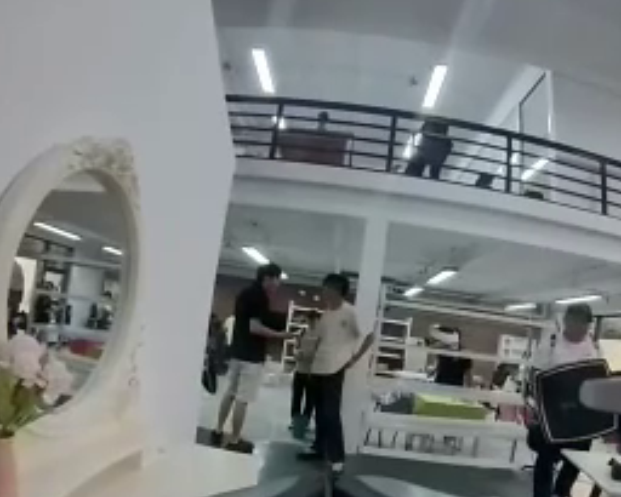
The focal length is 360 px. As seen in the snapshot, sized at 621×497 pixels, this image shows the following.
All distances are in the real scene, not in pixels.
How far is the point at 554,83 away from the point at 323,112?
3033 millimetres

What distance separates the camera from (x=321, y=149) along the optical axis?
384.3cm

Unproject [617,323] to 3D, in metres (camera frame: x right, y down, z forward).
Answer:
(4.728, 1.035, 4.545)

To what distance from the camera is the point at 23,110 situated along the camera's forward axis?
562mm

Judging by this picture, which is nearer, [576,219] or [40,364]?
[40,364]

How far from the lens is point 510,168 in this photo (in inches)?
143.85

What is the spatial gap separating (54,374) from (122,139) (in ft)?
1.871

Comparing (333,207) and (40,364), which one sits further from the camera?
(333,207)

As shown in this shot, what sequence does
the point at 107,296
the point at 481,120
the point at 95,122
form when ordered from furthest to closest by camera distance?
the point at 481,120
the point at 107,296
the point at 95,122

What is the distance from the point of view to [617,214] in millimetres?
3510

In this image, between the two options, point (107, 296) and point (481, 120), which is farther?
point (481, 120)

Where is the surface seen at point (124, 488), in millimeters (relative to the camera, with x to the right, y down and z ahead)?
(-464, 573, 733)

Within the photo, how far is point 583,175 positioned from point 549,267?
1176 millimetres

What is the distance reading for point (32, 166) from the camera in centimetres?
60.3

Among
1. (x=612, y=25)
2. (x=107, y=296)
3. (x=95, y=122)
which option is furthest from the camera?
(x=612, y=25)

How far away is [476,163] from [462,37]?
1.677 m

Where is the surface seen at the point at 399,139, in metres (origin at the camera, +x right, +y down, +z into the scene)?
(0.969, -1.228, 3.993)

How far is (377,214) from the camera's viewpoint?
3.515m

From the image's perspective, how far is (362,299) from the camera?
11.051 feet

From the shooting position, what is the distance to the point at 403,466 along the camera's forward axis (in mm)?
3108

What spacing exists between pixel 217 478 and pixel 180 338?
23.75 inches

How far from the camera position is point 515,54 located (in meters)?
4.047

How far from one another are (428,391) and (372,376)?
84.8 cm
